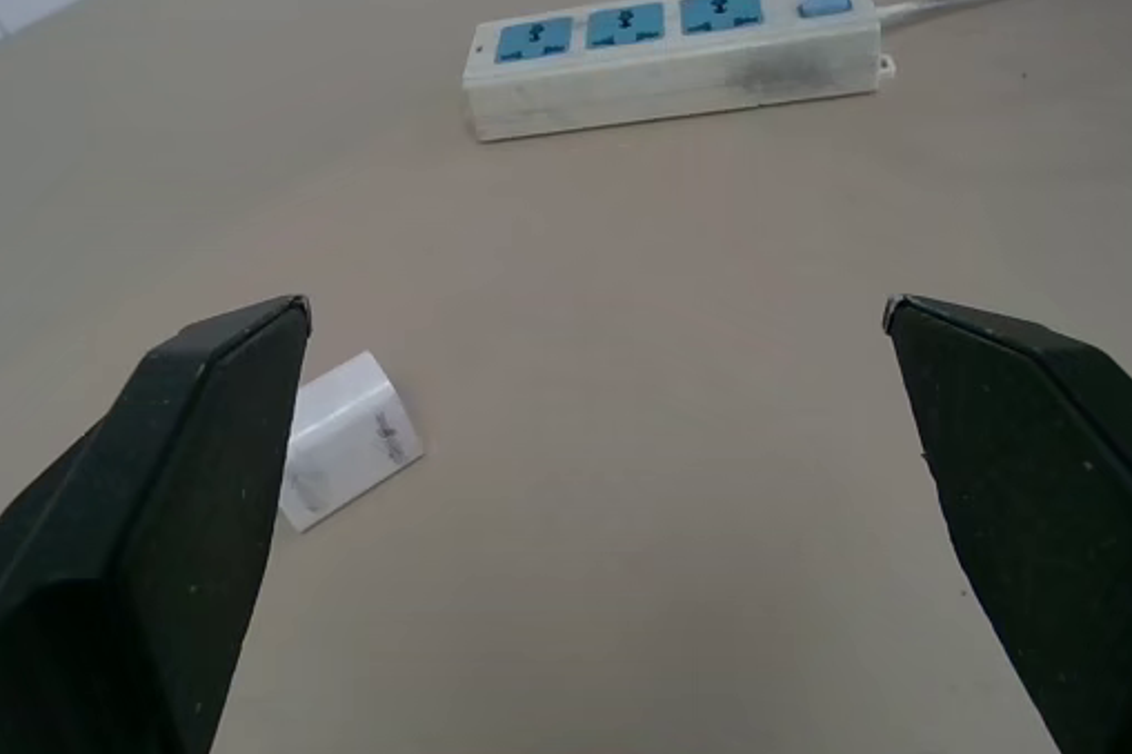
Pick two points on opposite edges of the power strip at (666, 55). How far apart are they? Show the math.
True size ~ 16.6 cm
Opposite edges: (463, 85), (879, 25)
Size in the image = sqrt((879 - 463)**2 + (85 - 25)**2) = 420 px
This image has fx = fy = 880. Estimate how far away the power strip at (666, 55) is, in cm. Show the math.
Distance from the camera = focal length * true size / size in the image = 880 * 16.6 / 420 = 34.8 cm
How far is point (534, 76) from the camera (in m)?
0.366
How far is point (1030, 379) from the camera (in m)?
0.075
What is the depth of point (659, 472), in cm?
24.7
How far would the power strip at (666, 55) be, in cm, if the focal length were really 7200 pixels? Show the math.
Distance from the camera = focal length * true size / size in the image = 7200 * 16.6 / 420 = 284.6 cm
